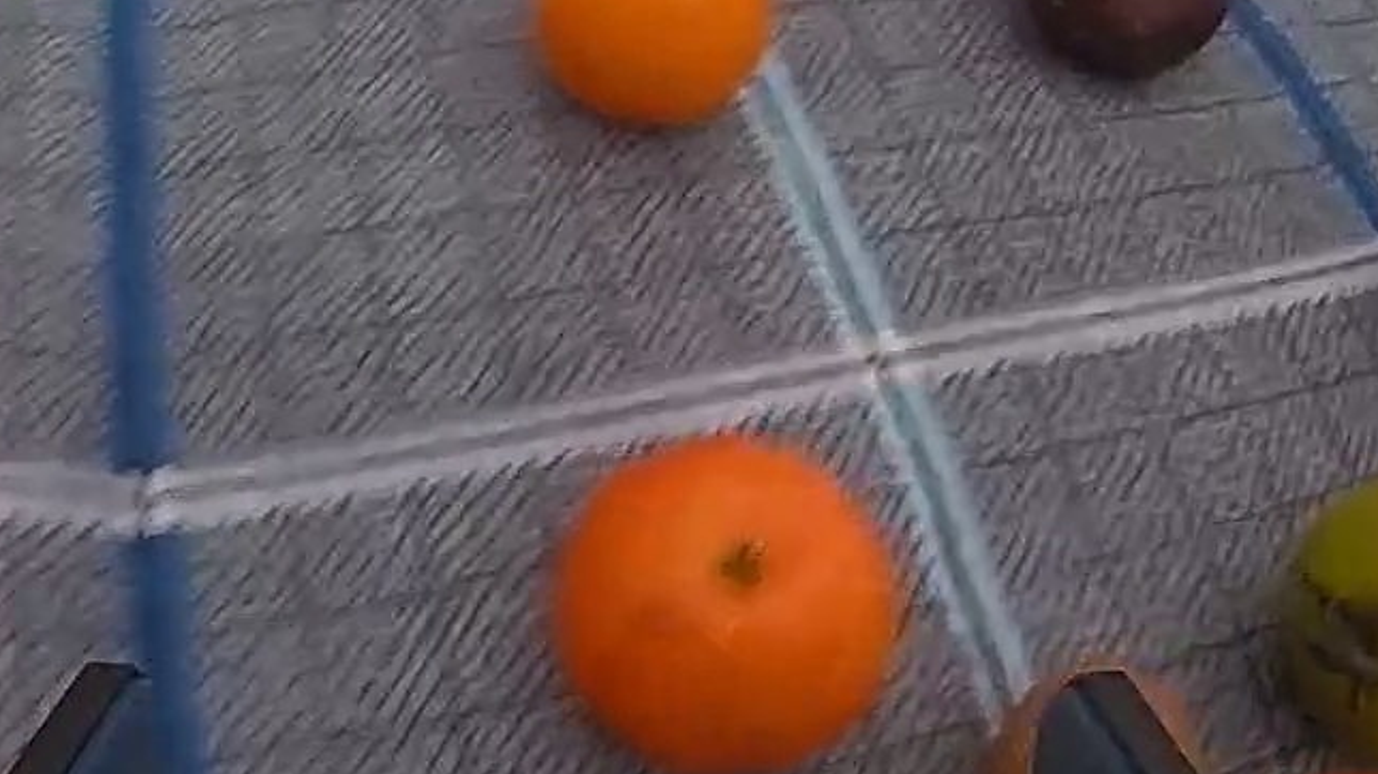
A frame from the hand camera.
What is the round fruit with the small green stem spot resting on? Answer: It is resting on a grey striped cloth.
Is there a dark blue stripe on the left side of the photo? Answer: Yes, a dark blue stripe runs down the left side.
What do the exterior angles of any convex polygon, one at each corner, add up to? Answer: 360 degrees
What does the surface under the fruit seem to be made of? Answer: It seems to be made of woven fabric.
